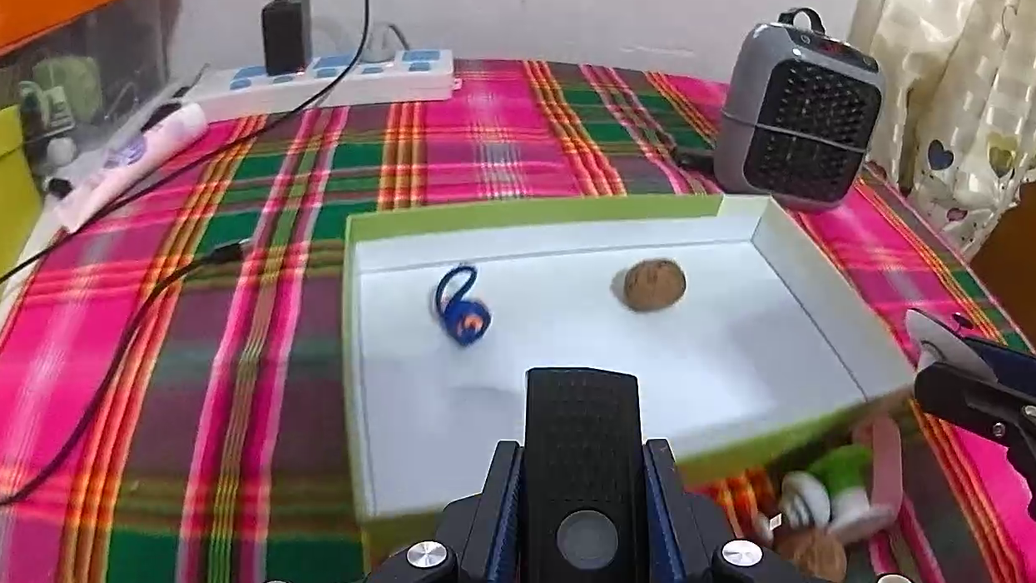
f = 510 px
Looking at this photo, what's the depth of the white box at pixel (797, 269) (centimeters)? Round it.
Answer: About 28 cm
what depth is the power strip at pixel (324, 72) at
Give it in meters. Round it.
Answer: About 0.36 m
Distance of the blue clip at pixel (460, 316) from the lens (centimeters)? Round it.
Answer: About 21 cm
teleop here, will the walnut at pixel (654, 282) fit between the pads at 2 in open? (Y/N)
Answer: Y
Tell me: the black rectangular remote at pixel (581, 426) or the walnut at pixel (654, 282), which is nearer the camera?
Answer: The black rectangular remote
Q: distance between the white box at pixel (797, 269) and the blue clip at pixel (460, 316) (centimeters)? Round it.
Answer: About 19 cm
